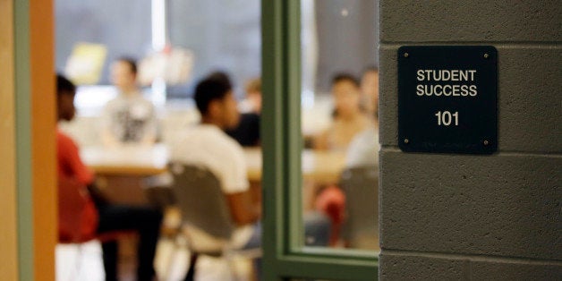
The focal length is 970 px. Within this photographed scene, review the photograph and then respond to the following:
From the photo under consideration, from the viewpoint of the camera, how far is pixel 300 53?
10.2ft

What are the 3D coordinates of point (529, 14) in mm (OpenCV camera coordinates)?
(511, -259, 1987)

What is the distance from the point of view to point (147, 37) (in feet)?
30.3

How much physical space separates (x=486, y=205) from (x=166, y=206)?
453 cm

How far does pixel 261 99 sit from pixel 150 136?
505 centimetres

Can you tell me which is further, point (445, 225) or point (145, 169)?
point (145, 169)

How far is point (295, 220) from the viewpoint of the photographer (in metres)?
3.10

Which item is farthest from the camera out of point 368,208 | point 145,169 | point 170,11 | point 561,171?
point 170,11

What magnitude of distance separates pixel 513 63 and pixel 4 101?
1.63m

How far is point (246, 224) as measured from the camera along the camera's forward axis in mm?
5020

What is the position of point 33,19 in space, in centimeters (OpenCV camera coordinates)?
(-78, -38, 304)

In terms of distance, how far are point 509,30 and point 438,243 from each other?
476 millimetres

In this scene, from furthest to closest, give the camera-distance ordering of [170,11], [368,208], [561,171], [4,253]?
[170,11], [368,208], [4,253], [561,171]

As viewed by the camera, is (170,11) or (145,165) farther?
(170,11)

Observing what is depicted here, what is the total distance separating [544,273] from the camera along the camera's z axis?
201 cm

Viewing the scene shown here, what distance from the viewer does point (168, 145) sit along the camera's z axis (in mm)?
8148

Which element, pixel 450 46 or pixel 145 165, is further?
pixel 145 165

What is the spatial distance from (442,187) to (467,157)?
8 cm

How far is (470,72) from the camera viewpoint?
2.03 m

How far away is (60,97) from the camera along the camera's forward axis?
5.20 m

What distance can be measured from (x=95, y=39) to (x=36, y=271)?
6.63m

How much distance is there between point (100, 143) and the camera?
8609 mm

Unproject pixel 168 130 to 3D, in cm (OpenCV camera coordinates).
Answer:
(-100, -9, 864)
